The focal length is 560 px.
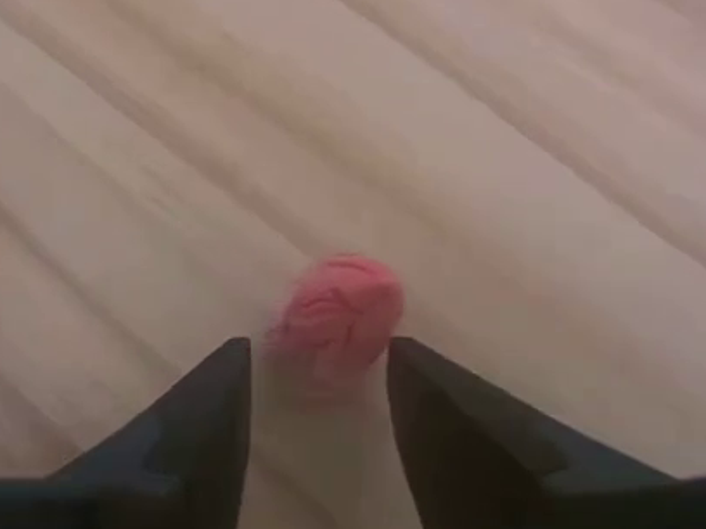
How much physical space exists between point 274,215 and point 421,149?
3.8 centimetres

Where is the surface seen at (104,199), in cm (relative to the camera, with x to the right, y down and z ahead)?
(-5.7, -1.5, 12.2)

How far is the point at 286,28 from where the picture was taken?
138 millimetres

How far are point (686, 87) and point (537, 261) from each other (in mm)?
60

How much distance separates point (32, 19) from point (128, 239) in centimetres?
6.5

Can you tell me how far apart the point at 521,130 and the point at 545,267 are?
0.033 meters

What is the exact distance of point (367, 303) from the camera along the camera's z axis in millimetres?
109

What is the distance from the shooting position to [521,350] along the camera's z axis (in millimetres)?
126

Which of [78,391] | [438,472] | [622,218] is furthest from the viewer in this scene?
[622,218]

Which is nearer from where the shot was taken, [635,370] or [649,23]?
[635,370]

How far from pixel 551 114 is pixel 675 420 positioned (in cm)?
7.2

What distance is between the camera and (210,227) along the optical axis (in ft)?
0.405

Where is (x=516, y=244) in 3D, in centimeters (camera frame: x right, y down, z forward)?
(3.6, -0.4, 13.2)

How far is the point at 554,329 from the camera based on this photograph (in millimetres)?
128

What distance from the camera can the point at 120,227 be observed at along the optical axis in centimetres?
12.1

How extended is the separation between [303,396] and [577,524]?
69 millimetres

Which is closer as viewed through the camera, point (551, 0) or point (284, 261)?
point (284, 261)

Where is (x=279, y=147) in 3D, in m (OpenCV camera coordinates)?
(-0.017, -0.027, 0.130)

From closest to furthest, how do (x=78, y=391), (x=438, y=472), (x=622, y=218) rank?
1. (x=438, y=472)
2. (x=78, y=391)
3. (x=622, y=218)

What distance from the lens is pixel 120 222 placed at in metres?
0.121

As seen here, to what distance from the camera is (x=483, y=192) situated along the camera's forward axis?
0.134 metres

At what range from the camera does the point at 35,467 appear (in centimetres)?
10.7
